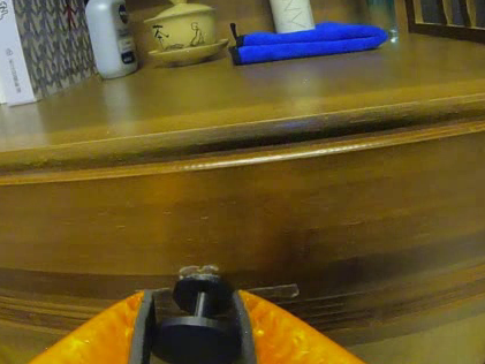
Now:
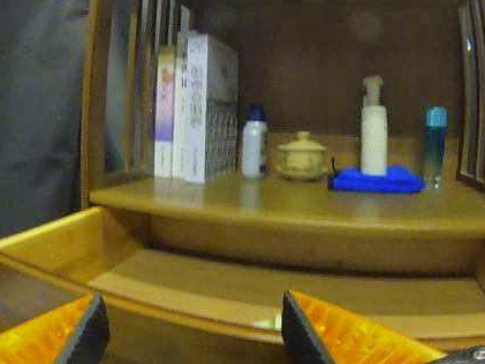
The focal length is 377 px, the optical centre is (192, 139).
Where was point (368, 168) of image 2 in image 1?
[287, 26]
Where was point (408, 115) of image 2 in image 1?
out of view
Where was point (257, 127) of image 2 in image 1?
out of view
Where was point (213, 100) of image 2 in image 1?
out of view
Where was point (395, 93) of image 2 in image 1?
out of view
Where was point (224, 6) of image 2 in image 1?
out of view
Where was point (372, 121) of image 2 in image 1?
out of view
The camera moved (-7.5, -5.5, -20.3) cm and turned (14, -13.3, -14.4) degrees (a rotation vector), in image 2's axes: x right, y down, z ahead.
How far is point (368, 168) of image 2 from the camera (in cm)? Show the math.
Match in image 1: (287, 26)
Lens distortion: too large to triangulate
Depth by eye ≈ 56.4 cm
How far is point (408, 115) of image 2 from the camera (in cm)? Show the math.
Match in image 1: out of view, so can't triangulate
Depth by eye ≈ 61.2 cm
